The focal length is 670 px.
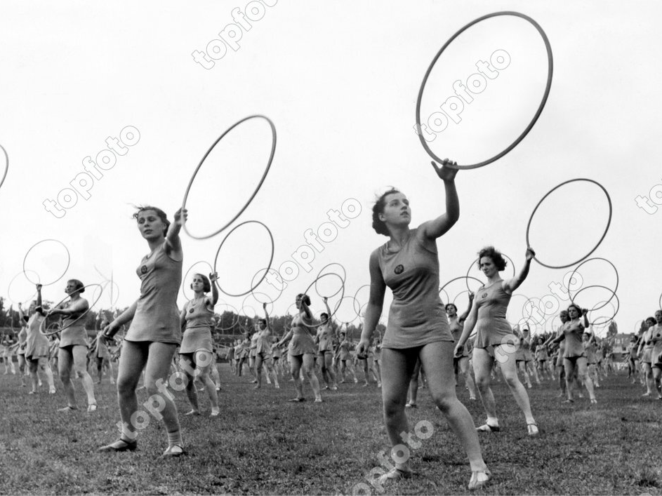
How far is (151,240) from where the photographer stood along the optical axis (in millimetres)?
7391

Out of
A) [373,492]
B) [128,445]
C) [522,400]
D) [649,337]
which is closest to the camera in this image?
[373,492]

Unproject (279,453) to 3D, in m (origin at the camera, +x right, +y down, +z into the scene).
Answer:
(-0.56, 2.22, 7.25)

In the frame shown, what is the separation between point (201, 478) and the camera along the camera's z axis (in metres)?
5.86

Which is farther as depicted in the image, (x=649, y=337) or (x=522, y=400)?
(x=649, y=337)

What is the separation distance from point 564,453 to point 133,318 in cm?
491

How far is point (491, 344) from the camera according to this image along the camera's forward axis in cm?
947

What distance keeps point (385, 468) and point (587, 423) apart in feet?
17.6

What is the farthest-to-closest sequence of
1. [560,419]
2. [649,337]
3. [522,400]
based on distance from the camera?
[649,337]
[560,419]
[522,400]

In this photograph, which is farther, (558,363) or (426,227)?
(558,363)

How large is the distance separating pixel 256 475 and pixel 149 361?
1684mm

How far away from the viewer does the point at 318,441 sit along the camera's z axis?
8.18 meters

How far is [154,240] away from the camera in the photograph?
741cm

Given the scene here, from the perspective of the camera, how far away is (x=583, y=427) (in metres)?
9.77

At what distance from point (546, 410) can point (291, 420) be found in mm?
5327

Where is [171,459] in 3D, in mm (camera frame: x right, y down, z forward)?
(-1595, 2115, 6705)

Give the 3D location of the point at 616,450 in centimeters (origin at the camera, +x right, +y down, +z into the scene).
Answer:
(317, 225, 751)

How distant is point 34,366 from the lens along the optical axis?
16693 mm

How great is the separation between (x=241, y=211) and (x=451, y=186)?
4.25m

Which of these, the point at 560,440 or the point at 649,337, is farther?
the point at 649,337

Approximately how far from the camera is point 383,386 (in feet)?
19.2

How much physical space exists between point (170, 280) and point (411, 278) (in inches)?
112

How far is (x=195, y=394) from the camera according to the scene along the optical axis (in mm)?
11429
